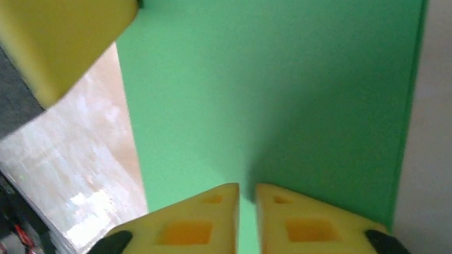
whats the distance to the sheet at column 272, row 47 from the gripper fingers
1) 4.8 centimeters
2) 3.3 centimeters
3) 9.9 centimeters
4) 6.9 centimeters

1) 4.8 centimeters

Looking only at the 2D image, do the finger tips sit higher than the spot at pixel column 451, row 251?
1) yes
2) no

1) yes

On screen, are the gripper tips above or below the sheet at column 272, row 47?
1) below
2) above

1) below

